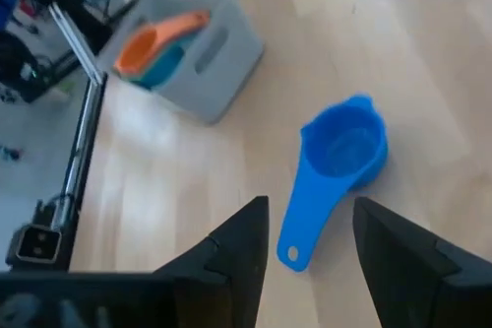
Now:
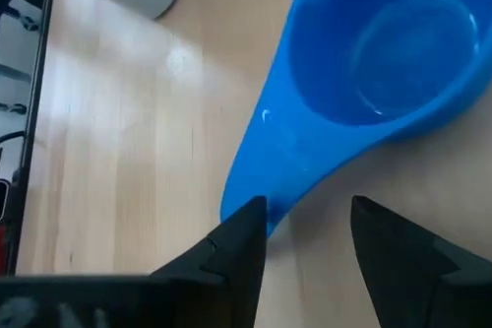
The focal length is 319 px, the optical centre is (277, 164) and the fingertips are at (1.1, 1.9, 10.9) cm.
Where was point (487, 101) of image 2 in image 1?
[386, 177]
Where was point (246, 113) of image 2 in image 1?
[283, 180]
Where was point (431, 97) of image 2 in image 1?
[364, 165]
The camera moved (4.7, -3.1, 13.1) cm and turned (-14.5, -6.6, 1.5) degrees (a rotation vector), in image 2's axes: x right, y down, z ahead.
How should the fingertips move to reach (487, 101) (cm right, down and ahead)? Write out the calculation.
In image 1: (386, 177)
Lens distortion: small
Without the rotation = (386, 177) rotated by (14.5, 6.6, -1.5) degrees = (432, 90)
Parallax in x = 432 - 487 = -55 px
Pixels from centre = 432 - 277 = 155 px
Depth = (focal length · move right - pixels from centre · move ahead) / parallax = (319 · 4.7 - 155 · 13.1) / (-55) = (1499.3 - 2030.5) / (-55) = -531.2 / (-55) = 9.7 cm
Right of the camera = (x - centre x) · depth / focal length = (487 - 277) · 9.7 / 319 = 6.4 cm
Down from the camera = (y - centre y) · depth / focal length = (101 - 164) · 9.7 / 319 = -1.9 cm
From the fingertips = (right, down, depth) - fingertips = (6.4, -1.9, 9.7) - (1.1, 1.9, 10.9) = (5.3, -3.8, -1.2) cm
If I closed now, would that point be between the fingertips? no
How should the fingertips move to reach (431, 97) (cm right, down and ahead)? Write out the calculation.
In image 1: (364, 165)
Lens distortion: small
Without the rotation = (364, 165) rotated by (14.5, 6.6, -1.5) degrees = (408, 78)
Parallax in x = 408 - 431 = -23 px
Pixels from centre = 408 - 277 = 131 px
Depth = (focal length · move right - pixels from centre · move ahead) / parallax = (319 · 4.7 - 131 · 13.1) / (-23) = (1499.3 - 1716.1) / (-23) = -216.8 / (-23) = 9.4 cm
Right of the camera = (x - centre x) · depth / focal length = (431 - 277) · 9.4 / 319 = 4.5 cm
Down from the camera = (y - centre y) · depth / focal length = (97 - 164) · 9.4 / 319 = -2.0 cm
From the fingertips = (right, down, depth) - fingertips = (4.5, -2.0, 9.4) - (1.1, 1.9, 10.9) = (3.4, -3.9, -1.5) cm
If I closed now, would that point be between the fingertips? no
